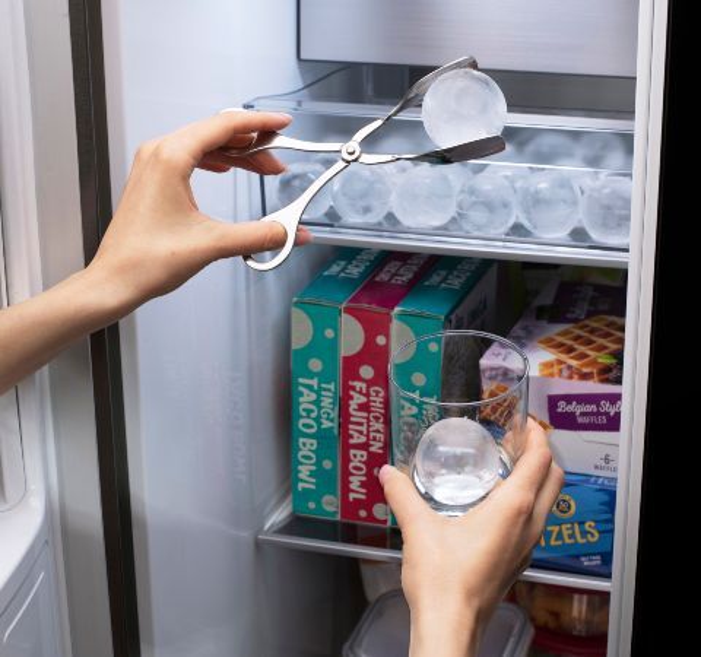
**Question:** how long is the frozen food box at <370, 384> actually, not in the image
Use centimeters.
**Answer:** 20.6cm

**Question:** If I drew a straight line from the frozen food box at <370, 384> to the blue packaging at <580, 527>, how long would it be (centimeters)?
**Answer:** 19.2cm

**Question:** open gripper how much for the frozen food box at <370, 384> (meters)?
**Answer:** 0.034m

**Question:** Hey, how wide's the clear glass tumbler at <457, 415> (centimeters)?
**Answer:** 8.3cm

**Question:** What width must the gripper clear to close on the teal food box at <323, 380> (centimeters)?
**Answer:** 3.4cm

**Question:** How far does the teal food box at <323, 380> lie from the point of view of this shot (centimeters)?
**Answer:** 144.1cm

